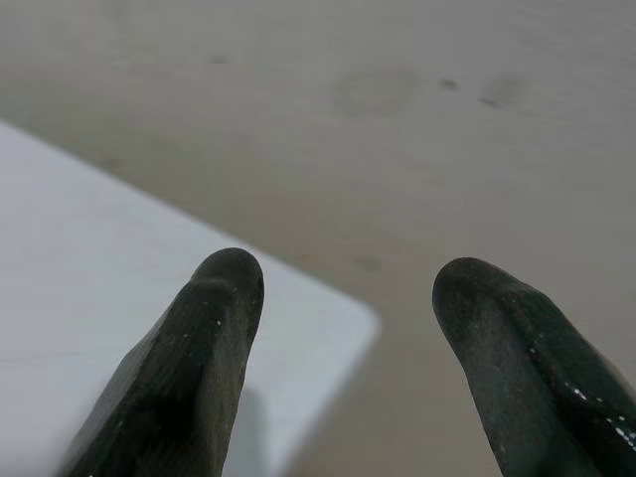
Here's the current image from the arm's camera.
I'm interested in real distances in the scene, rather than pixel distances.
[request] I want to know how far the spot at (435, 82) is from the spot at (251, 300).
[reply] 298 millimetres
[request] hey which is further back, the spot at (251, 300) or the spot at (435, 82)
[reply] the spot at (435, 82)
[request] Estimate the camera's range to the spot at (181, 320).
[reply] 66 millimetres
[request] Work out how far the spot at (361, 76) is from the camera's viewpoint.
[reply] 356 millimetres
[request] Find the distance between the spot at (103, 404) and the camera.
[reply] 58 millimetres
